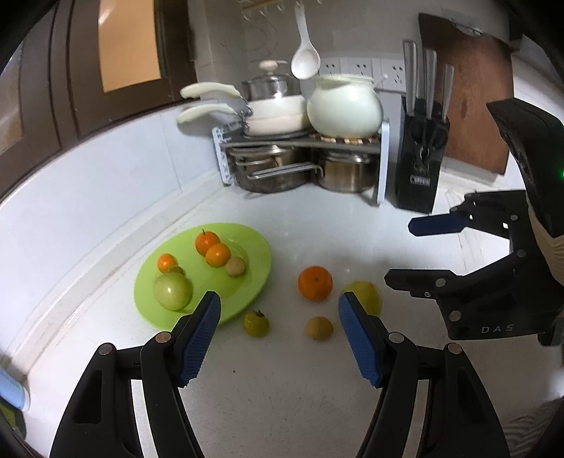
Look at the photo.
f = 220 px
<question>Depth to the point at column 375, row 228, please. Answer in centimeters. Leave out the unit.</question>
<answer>35.6</answer>
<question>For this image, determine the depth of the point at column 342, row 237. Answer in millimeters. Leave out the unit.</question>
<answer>348</answer>
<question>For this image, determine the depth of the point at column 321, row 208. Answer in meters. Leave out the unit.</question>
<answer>0.431</answer>
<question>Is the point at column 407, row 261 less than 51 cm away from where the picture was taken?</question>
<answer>Yes</answer>
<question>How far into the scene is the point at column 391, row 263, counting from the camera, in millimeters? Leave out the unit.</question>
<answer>287</answer>
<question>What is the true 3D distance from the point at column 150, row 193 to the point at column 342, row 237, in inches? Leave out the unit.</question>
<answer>15.5</answer>
